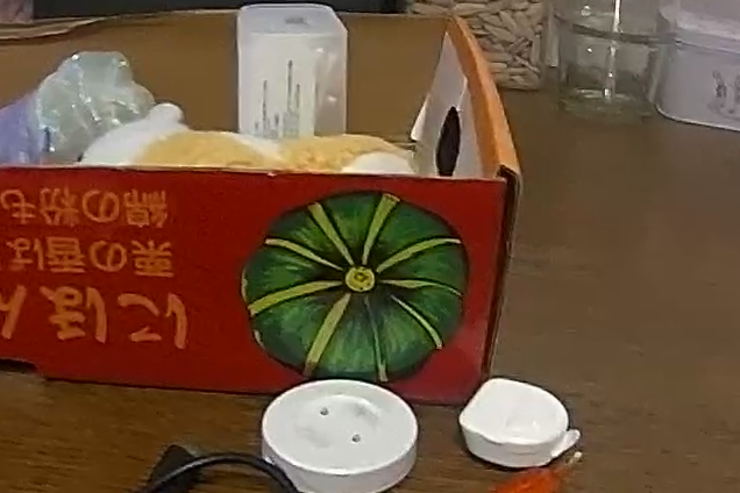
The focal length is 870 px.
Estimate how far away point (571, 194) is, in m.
0.40
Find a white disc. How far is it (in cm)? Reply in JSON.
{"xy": [342, 440], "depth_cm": 22.2}
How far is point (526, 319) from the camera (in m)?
0.30
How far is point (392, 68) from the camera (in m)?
0.42
